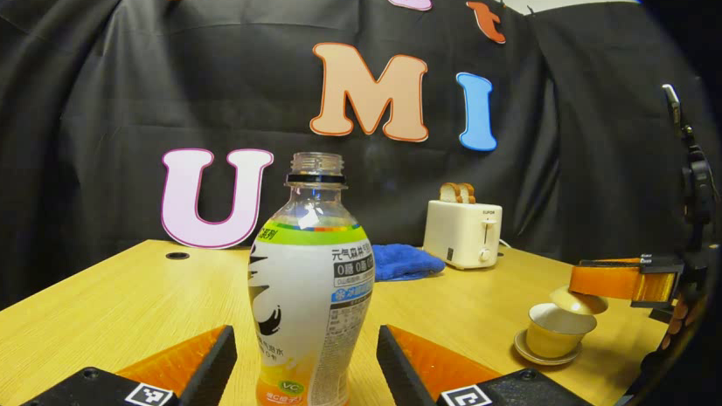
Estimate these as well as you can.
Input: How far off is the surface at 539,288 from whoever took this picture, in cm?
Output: 50.5 cm
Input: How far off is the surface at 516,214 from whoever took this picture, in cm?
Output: 98.4 cm
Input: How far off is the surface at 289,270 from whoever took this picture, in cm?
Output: 10.3 cm
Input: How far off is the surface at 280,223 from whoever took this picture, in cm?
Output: 11.6 cm
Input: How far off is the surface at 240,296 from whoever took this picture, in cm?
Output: 39.5 cm
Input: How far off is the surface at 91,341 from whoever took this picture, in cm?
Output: 15.7 cm
